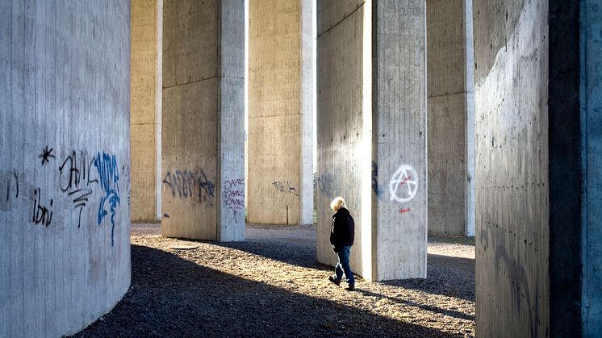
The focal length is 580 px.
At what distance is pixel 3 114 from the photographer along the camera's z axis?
16.5 feet

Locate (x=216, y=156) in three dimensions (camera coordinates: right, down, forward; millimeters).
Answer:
(-2525, -362, 17328)

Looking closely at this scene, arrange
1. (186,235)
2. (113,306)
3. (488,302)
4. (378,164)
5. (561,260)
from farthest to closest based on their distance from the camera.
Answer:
1. (186,235)
2. (378,164)
3. (113,306)
4. (488,302)
5. (561,260)

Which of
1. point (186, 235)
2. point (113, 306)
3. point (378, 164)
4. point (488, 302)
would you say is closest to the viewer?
point (488, 302)

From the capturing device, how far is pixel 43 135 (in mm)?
5727

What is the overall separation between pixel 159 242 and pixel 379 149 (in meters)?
8.57

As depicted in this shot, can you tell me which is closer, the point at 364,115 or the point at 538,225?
the point at 538,225

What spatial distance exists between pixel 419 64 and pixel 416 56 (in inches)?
6.3

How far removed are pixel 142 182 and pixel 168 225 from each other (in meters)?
8.30

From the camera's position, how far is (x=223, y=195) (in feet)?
56.4

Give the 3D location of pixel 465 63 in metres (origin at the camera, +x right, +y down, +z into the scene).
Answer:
(5.49, -3.54, 19.36)

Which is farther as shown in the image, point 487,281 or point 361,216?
point 361,216

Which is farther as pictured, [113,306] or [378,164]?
[378,164]

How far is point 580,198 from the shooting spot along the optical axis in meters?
2.79

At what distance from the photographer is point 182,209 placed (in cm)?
1819

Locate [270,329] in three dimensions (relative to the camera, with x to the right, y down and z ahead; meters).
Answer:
(-0.39, 2.04, 7.37)

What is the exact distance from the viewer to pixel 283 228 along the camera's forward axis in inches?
908

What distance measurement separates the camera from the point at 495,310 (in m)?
4.67

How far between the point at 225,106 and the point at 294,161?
7.79 m

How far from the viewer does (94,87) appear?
24.3ft

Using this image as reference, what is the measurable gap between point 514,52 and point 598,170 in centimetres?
144

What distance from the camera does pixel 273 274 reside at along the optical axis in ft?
38.4

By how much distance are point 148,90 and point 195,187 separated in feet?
32.9
